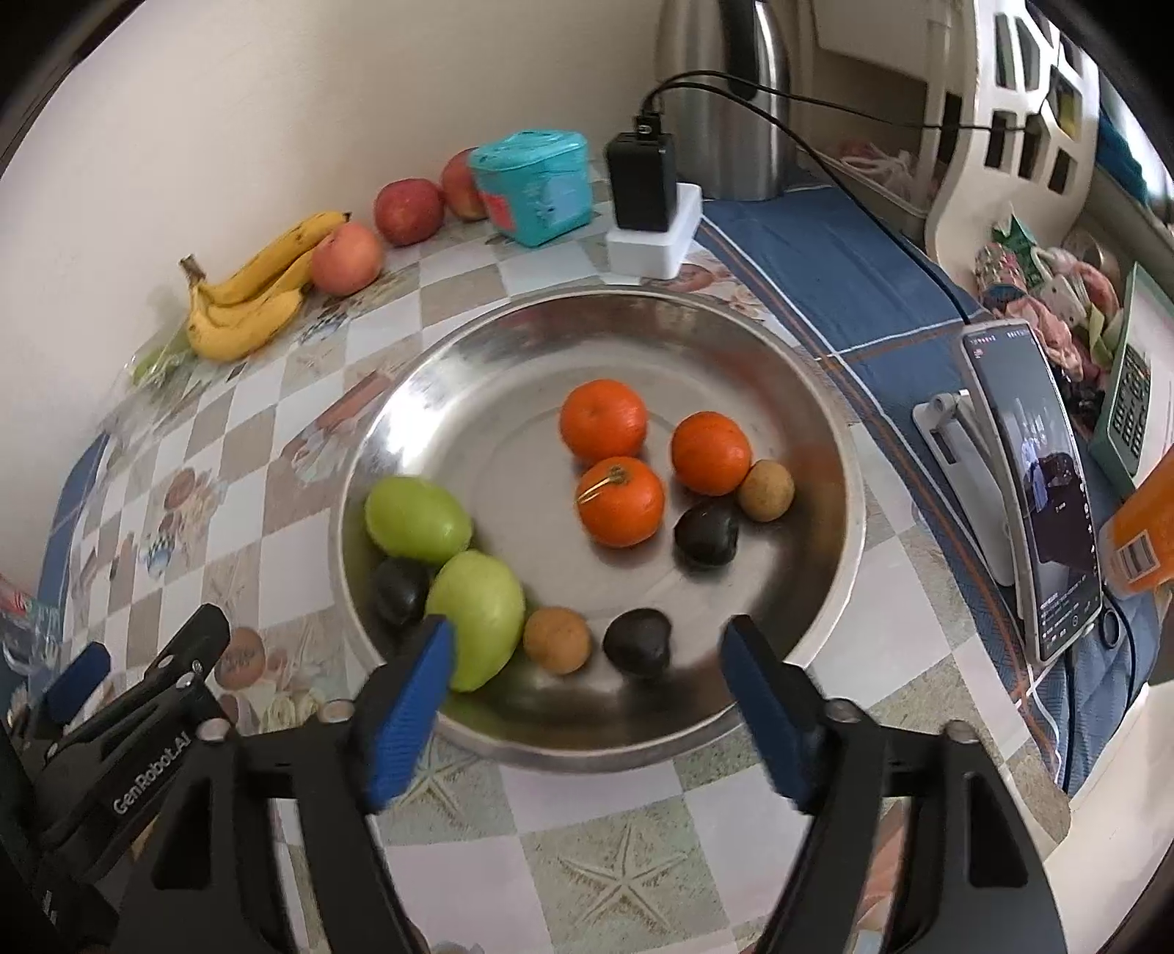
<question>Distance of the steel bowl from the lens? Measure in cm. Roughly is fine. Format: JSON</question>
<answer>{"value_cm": 17}</answer>
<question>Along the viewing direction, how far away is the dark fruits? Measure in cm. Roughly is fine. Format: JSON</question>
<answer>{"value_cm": 16}</answer>
